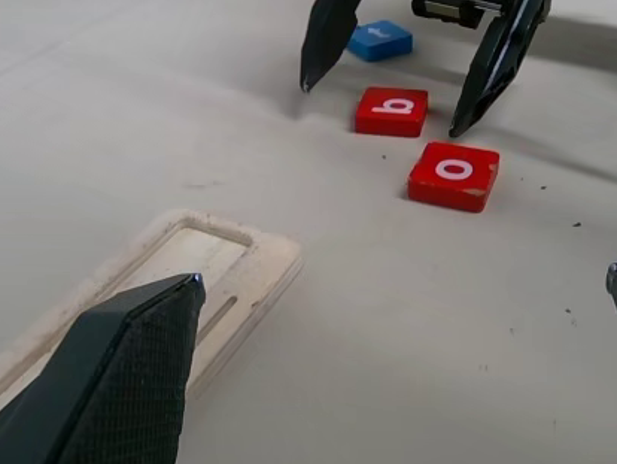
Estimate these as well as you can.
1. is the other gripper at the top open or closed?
it's open, with a gap between its two black fingers.
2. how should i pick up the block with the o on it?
grip it gently by two opposite sides and lift straight up.
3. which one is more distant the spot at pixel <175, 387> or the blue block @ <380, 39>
The blue block @ <380, 39>.
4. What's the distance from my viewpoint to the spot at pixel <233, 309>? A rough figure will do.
19 centimetres.
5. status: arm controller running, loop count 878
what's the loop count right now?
the loop count is 878.
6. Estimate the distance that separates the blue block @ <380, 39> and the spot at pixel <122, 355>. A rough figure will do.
29 centimetres.
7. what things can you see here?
letter blocks, a wooden tray, black gripper fingers
